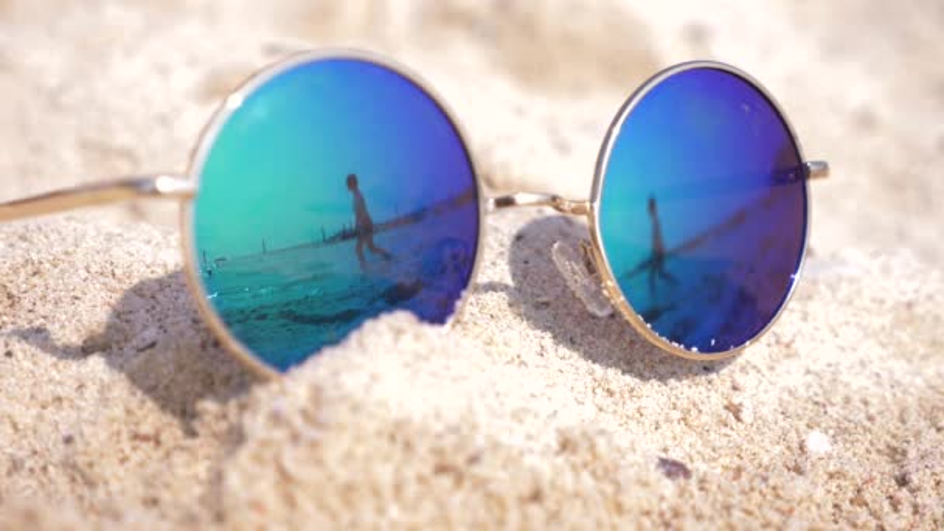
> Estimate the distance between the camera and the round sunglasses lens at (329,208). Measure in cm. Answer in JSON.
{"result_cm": 17.3}
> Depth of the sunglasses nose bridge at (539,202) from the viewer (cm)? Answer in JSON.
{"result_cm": 18.9}
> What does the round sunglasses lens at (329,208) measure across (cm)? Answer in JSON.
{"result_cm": 4.8}
